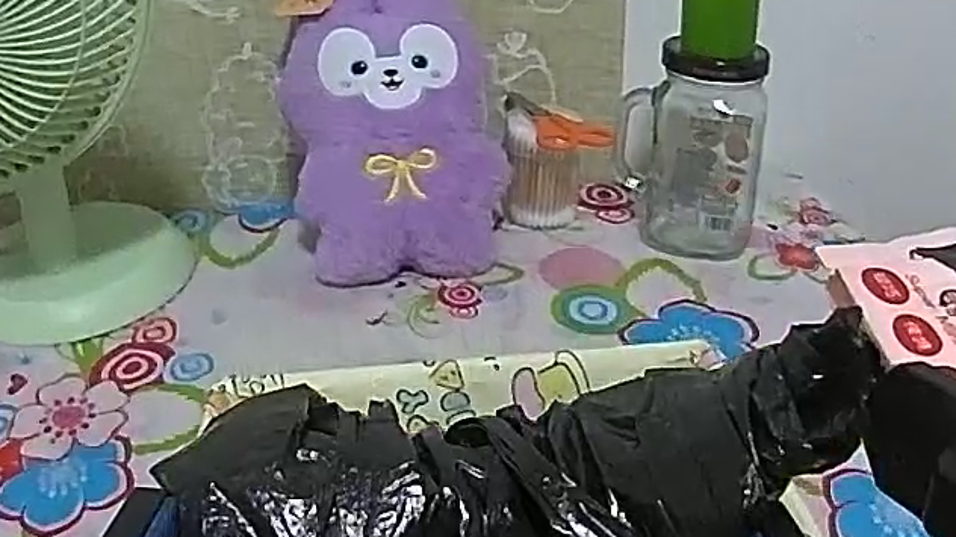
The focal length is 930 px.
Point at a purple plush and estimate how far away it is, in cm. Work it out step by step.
Location: (404, 177)
Edge pixels: (301, 138), (483, 107)
Size in the image = √((483 - 301)² + (138 - 107)²) = 185 px
Real size ≈ 12.0 cm
Distance = focal length × real size / size in the image = 930 × 12.0 / 185 = 60.3 cm
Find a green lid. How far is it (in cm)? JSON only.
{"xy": [723, 6], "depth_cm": 55.3}
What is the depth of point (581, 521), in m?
0.110
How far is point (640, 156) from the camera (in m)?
0.658
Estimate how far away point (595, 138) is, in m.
0.613
